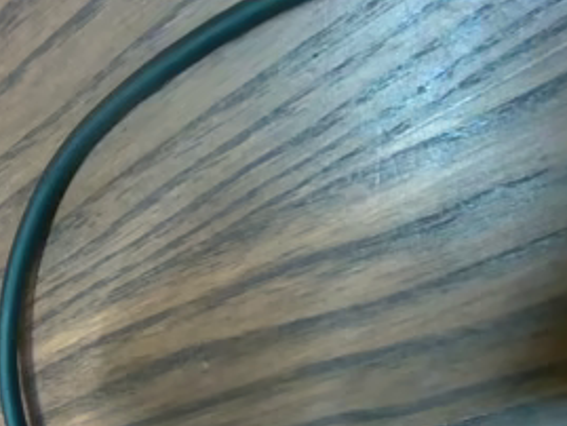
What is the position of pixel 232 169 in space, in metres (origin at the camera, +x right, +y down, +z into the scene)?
(-0.008, -0.007, 0.113)

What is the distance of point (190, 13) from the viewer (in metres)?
0.111

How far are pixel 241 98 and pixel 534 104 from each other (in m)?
0.044

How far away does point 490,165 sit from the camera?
9.8cm

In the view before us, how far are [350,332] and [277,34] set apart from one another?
4.8 cm

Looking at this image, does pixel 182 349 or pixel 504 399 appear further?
pixel 182 349

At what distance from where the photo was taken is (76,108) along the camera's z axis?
12.2 cm

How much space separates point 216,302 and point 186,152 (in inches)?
1.03

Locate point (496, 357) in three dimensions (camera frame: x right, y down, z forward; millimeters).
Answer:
(32, 22, 102)

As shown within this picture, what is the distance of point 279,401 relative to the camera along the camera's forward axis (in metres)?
0.118

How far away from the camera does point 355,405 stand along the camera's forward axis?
11.3 centimetres

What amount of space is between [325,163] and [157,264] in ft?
0.121

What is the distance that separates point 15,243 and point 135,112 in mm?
35

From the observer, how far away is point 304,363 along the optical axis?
114 millimetres

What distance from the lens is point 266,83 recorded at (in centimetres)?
10.8

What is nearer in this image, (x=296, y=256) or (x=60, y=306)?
(x=296, y=256)

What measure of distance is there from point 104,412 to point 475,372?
73 millimetres

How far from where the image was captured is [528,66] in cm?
9.3

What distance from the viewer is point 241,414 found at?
4.77 inches

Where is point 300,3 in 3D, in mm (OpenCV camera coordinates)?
(2, -31, 103)
